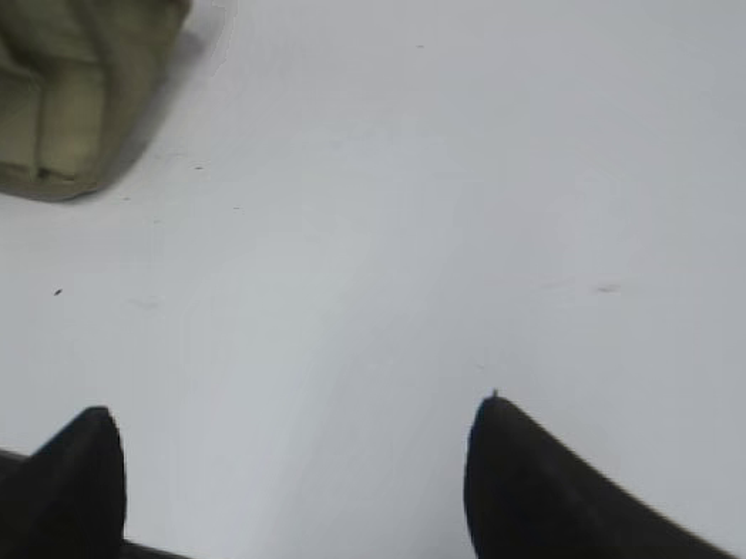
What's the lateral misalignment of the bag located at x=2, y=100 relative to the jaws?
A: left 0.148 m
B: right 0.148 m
A

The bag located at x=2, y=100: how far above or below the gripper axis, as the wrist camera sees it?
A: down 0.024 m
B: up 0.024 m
B

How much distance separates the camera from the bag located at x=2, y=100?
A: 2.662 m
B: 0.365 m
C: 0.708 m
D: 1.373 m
B

